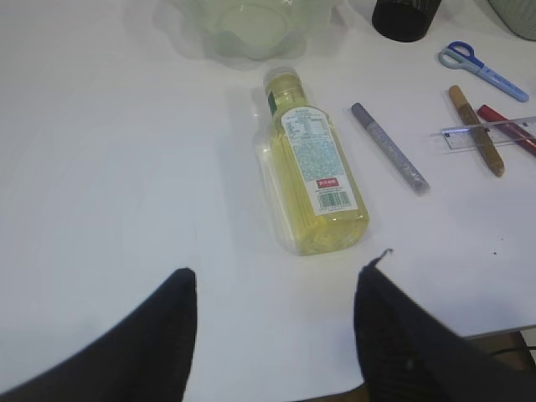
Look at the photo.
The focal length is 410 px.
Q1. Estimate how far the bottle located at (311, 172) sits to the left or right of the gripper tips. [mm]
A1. Right by 33 millimetres.

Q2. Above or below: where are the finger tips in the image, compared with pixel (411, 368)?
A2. Above.

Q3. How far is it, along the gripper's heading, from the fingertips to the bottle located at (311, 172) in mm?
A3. 234 millimetres.

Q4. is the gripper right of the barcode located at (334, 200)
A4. No.

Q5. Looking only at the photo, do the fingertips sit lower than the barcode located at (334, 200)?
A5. Yes.

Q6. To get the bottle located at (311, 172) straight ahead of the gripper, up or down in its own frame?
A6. Down.

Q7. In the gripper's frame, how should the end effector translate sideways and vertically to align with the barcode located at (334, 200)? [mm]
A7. Right by 50 millimetres / down by 59 millimetres.

